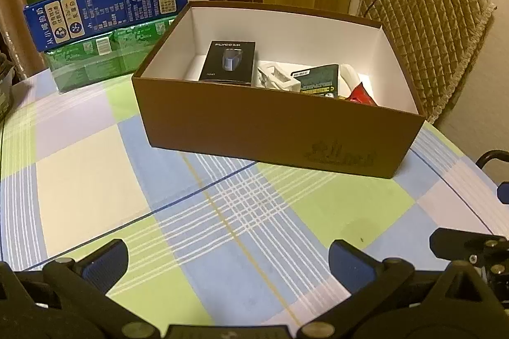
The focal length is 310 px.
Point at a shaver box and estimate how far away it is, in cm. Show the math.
Position in the image: (231, 60)
Edge pixels: (205, 59), (254, 64)
Size in the image = √((254 − 205)² + (64 − 59)²) = 49 px
Physical size ≈ 7.9 cm
Distance = focal length × physical size / size in the image = 310 × 7.9 / 49 = 50.0 cm
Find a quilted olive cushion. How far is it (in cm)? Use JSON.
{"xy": [435, 15], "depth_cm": 64.9}
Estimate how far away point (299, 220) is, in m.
0.354
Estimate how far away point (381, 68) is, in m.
0.446
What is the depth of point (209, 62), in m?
0.473
